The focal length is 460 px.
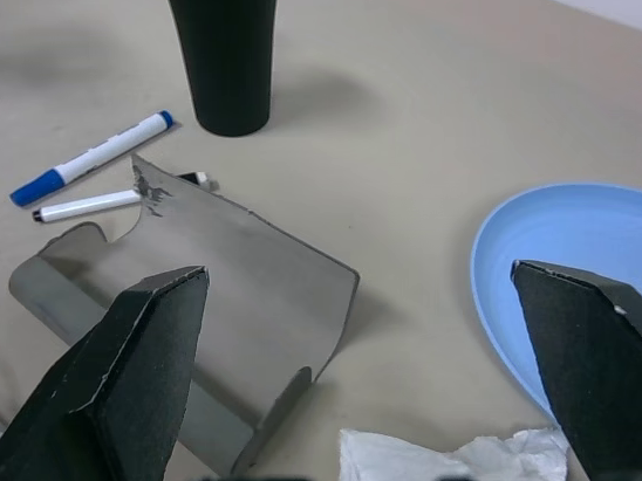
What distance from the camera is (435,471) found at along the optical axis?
197mm

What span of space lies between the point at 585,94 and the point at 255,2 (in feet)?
1.06

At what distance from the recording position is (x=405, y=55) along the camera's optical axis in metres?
0.46

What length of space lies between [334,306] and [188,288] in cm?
15.0

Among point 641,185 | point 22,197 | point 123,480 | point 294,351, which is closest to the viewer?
point 123,480

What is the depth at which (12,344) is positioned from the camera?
0.23m

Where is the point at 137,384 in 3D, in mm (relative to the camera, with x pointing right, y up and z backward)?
(-27, -21, -67)

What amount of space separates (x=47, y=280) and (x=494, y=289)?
23.8 centimetres

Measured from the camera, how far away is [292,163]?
0.34 metres

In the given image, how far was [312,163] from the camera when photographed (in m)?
0.34

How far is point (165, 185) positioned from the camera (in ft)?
0.89

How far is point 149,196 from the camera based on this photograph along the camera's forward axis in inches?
11.20

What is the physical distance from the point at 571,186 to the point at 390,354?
174 millimetres

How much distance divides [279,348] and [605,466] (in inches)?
6.85

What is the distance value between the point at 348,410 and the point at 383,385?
2.2 centimetres

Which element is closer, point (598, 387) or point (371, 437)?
point (598, 387)

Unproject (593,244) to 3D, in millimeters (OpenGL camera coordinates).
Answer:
(173, -2, -296)

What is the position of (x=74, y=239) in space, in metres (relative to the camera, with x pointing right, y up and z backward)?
(-0.140, 0.001, -0.255)

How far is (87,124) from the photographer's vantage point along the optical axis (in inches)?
13.99

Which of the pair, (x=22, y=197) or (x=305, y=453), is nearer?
(x=305, y=453)

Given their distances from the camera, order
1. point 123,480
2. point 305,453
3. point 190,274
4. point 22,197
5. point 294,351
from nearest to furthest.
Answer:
point 123,480 < point 190,274 < point 305,453 < point 294,351 < point 22,197

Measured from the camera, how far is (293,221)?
29.6 cm

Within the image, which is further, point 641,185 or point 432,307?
point 641,185
